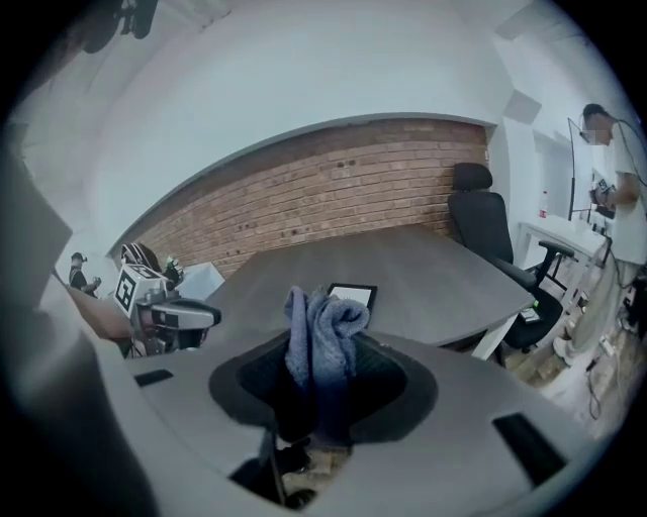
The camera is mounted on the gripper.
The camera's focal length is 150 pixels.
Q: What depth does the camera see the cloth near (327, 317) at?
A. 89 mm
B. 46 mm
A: A. 89 mm
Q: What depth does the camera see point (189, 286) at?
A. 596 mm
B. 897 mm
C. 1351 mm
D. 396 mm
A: B. 897 mm
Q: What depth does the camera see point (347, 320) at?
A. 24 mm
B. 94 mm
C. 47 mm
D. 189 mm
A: B. 94 mm
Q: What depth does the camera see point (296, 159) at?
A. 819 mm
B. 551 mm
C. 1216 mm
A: A. 819 mm
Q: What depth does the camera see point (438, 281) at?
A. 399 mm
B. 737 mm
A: A. 399 mm
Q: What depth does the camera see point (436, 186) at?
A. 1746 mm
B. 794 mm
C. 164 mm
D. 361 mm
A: B. 794 mm
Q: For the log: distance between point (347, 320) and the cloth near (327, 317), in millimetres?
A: 15 mm
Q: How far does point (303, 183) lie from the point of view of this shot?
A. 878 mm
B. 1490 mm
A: A. 878 mm
